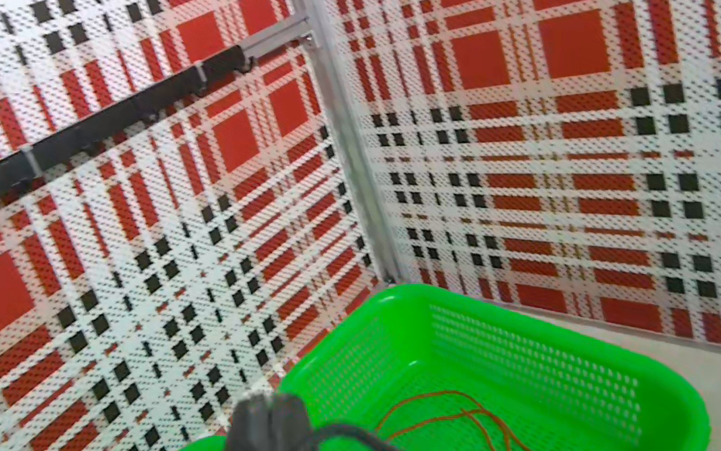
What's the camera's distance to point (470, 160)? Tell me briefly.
Roughly 81.6 cm.
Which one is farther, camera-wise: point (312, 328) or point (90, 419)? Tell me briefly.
Point (312, 328) is farther.
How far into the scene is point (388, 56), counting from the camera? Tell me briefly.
The camera is 79.4 cm from point (388, 56).
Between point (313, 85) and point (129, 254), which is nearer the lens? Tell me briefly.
Point (129, 254), by the look of it.
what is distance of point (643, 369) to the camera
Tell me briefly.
Roughly 56.6 cm from the viewpoint.
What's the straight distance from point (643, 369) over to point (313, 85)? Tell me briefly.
The distance is about 55.5 cm.
